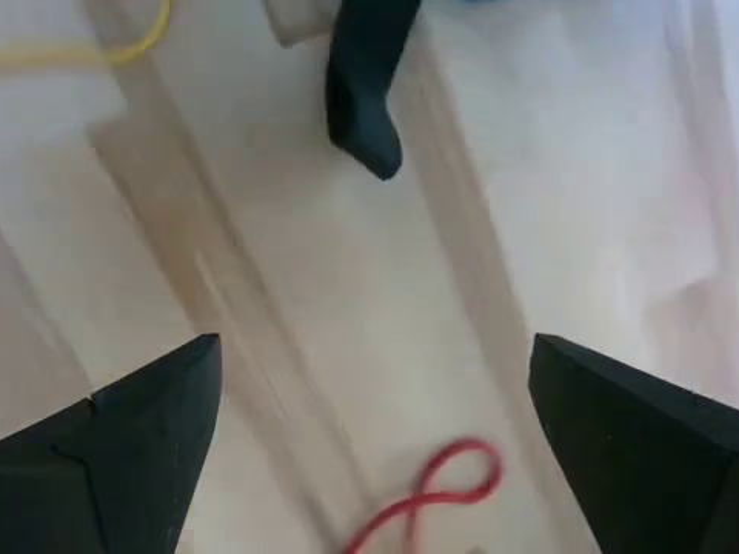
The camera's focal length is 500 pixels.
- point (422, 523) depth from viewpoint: 17.9 cm
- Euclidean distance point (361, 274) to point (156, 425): 9.2 cm
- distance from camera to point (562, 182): 17.2 cm
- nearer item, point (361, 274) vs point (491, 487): point (361, 274)
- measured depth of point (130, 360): 14.1 cm
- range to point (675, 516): 7.1 cm
